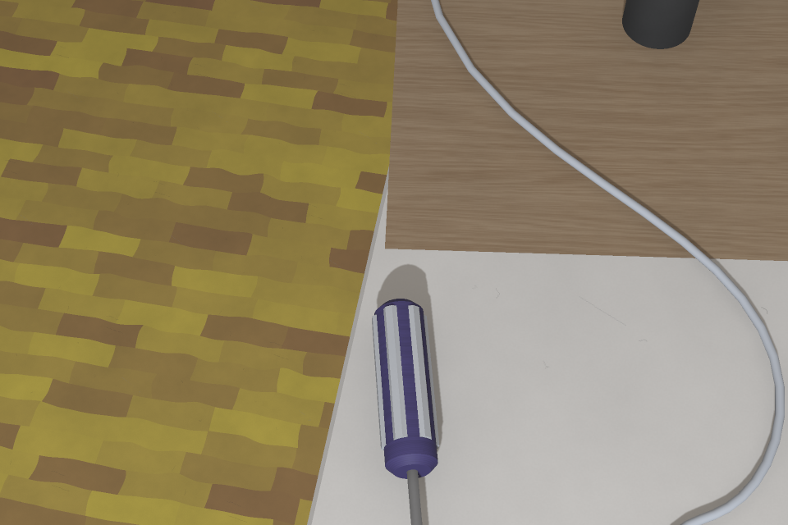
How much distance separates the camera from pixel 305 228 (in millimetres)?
1409

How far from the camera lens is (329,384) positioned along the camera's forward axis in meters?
1.302

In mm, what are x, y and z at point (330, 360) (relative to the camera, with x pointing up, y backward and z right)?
(-106, -1317, -69)

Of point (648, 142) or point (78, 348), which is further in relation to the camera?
point (78, 348)

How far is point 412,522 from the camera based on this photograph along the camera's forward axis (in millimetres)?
449

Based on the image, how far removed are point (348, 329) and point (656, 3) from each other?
817 millimetres

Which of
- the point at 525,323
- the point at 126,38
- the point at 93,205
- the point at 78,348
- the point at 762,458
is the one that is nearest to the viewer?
the point at 762,458

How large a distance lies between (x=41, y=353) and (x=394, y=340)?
0.930 meters

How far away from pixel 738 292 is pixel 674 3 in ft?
0.466

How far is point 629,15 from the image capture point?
58.2cm

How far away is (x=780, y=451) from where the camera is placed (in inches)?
18.78

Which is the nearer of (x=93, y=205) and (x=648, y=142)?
(x=648, y=142)

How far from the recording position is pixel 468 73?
0.581 metres

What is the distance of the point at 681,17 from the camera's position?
1.870ft

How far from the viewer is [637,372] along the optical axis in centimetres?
49.6

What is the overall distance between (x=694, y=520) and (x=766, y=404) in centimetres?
6.2

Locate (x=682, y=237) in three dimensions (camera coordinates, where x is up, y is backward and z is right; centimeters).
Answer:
(1.1, -52.6, 12.5)
